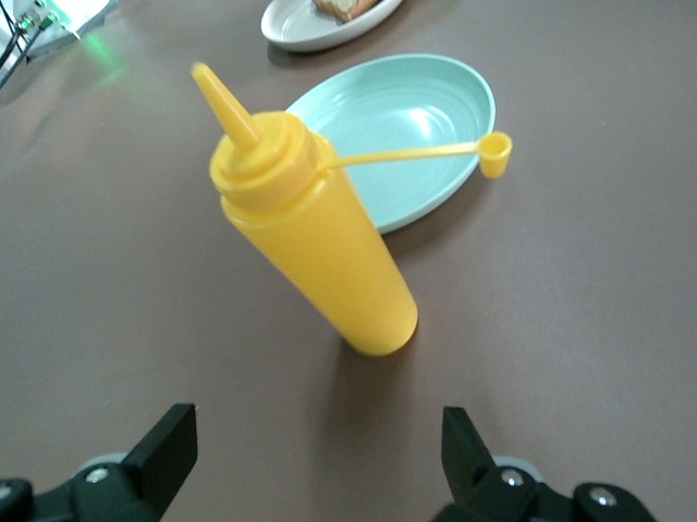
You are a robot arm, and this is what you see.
- planar gripper move to the mustard bottle: Left by 0.7 cm, then up by 8.0 cm
